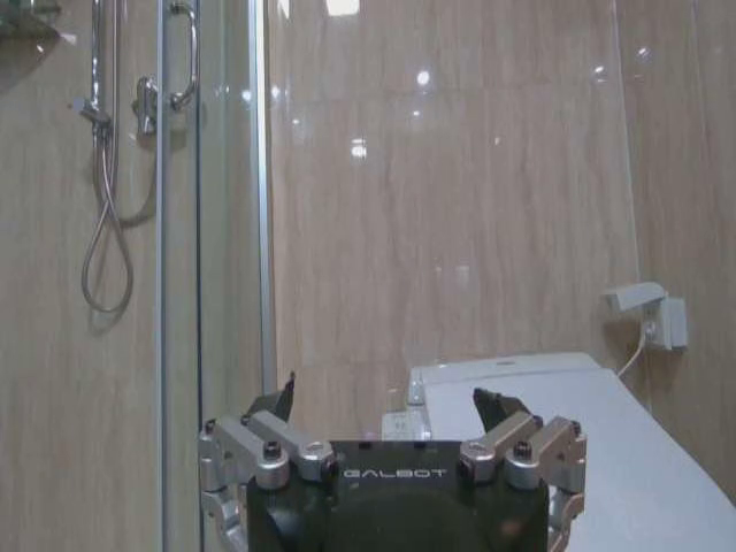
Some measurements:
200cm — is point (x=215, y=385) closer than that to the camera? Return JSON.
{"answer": true}
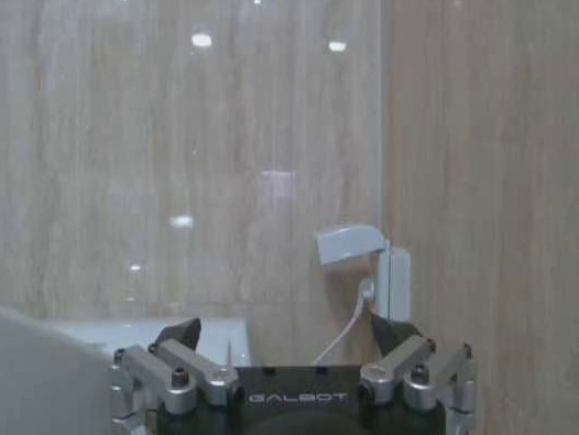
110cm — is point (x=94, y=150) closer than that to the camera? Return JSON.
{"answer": true}
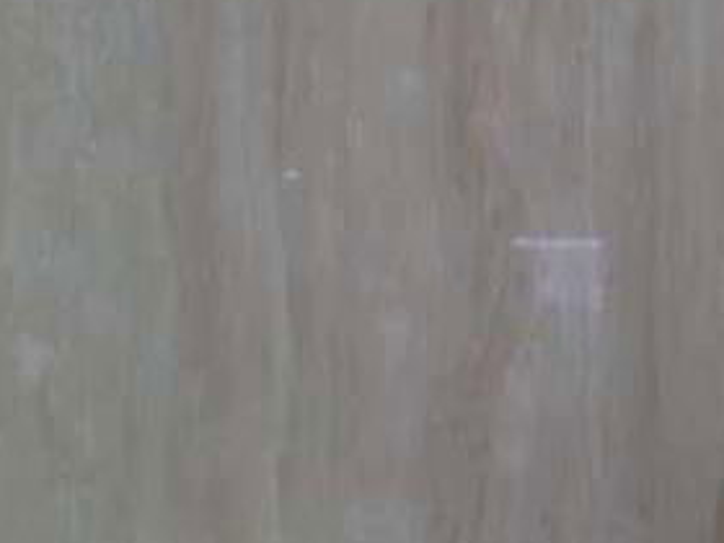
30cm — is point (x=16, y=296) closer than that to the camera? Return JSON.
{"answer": false}
